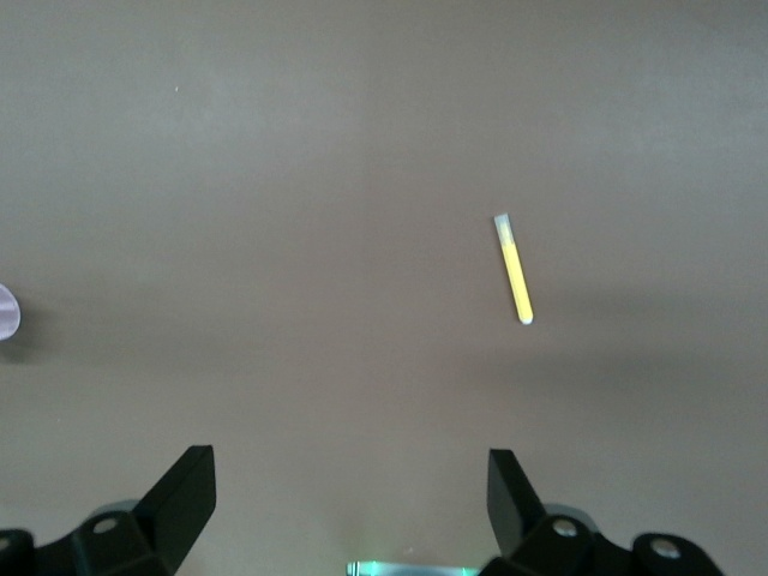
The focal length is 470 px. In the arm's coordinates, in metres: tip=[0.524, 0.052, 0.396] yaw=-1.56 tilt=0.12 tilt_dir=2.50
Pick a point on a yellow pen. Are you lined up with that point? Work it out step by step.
Yellow pen: at (502, 221)
Spot straight below the gripper: (398, 269)
Error right in the image: about 0.119 m
Error up in the image: about 0.057 m
Image right, in the arm's axes = (cos(yaw), sin(yaw)) = (cos(-1.56), sin(-1.56)) = (0.011, -1.000)
Image up, in the arm's axes = (-sin(yaw), cos(yaw)) = (1.000, 0.011)
Move = error right * image right + error up * image up = 0.119 * (0.011, -1.000) + 0.057 * (1.000, 0.011) = (0.058, -0.118) m
Target = tip + move = (0.524, 0.052) + (0.058, -0.118) = (0.582, -0.066) m
Distance to move = sqrt(0.058^2 + (-0.118)^2) = 0.131 m
Lined up (within 0.02 m)? 0.131 >= 0.02, so no
